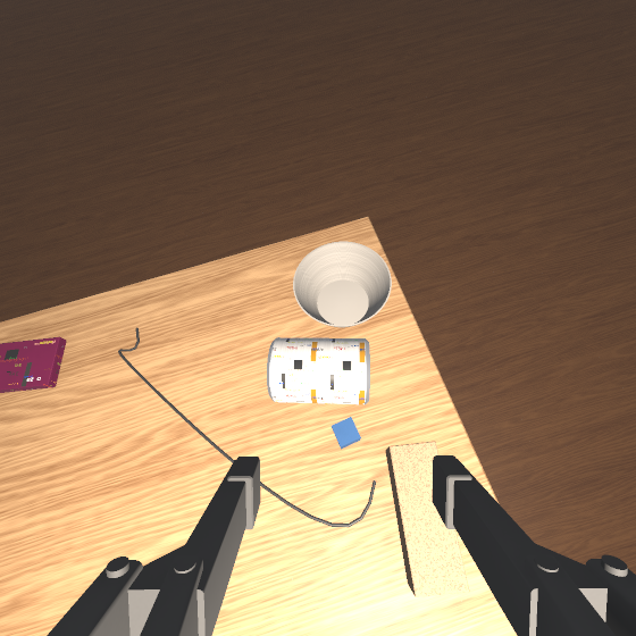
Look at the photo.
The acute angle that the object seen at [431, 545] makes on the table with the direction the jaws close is 85°.
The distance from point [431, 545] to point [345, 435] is 0.125 m.
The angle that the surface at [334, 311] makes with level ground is 0°.
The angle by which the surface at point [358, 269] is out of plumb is 24°.
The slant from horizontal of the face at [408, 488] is 0°.
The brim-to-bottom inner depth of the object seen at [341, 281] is 0.055 m.
